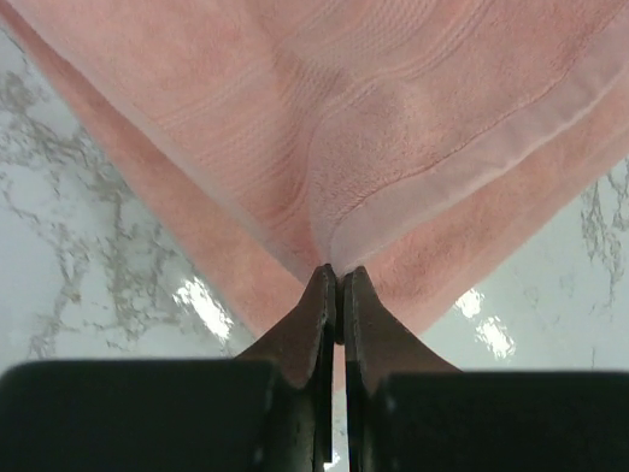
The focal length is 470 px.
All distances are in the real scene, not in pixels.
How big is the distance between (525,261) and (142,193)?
22.4 centimetres

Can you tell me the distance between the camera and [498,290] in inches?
11.01

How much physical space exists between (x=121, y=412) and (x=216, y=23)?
235 mm

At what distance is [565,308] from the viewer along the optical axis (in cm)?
28.5

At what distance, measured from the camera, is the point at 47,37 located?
22.9 centimetres

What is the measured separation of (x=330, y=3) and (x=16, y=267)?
0.691 feet

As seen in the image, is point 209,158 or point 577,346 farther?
point 577,346

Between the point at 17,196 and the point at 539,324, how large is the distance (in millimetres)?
302

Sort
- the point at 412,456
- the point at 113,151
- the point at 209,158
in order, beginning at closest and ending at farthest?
1. the point at 412,456
2. the point at 209,158
3. the point at 113,151

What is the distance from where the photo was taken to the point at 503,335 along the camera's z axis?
0.28 metres

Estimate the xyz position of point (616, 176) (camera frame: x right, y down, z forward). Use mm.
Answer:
(191, -38, 283)

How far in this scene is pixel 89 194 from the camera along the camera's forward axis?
0.25m

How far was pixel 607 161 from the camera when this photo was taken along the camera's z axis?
0.28m

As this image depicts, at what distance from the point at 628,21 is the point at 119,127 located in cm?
25.1

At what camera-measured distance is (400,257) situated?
0.26m

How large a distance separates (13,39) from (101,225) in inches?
4.09

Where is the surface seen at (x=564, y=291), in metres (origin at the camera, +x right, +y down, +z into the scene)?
(0.155, 0.035, 0.284)

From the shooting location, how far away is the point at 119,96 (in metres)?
0.23

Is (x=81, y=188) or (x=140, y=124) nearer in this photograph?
(x=140, y=124)

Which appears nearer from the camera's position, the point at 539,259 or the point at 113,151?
the point at 113,151

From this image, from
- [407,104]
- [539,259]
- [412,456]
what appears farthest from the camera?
[539,259]

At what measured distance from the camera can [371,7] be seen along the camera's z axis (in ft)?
0.74

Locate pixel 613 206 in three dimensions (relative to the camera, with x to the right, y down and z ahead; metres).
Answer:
(0.189, -0.018, 0.284)
